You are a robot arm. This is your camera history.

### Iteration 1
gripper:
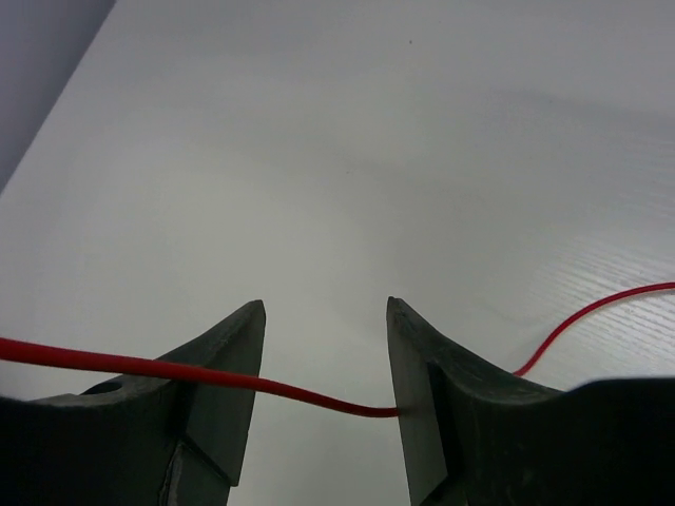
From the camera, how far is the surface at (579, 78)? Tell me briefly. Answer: About 0.251 meters.
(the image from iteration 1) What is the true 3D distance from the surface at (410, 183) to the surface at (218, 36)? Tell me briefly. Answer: 0.278 meters or so.

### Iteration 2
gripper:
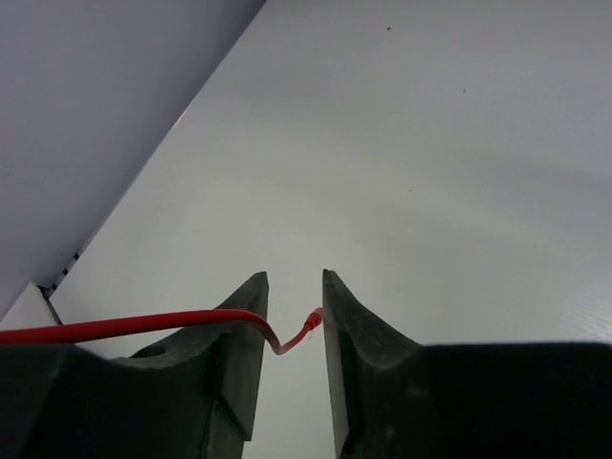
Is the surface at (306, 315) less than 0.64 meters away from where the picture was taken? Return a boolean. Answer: True
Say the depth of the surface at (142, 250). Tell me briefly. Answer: About 0.499 meters.
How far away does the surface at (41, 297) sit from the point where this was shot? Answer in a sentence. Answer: Its depth is about 0.563 meters.
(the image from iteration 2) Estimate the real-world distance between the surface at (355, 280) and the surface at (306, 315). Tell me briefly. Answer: Approximately 0.052 meters.
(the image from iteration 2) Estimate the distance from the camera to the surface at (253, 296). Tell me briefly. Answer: Roughly 0.113 meters from the viewpoint.
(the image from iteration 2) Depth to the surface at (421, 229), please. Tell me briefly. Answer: About 0.309 meters.
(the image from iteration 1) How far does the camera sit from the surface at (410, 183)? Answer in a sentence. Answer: The depth is 0.279 meters.
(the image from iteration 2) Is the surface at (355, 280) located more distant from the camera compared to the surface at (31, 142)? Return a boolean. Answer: False
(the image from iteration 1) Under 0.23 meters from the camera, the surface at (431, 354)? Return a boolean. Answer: True
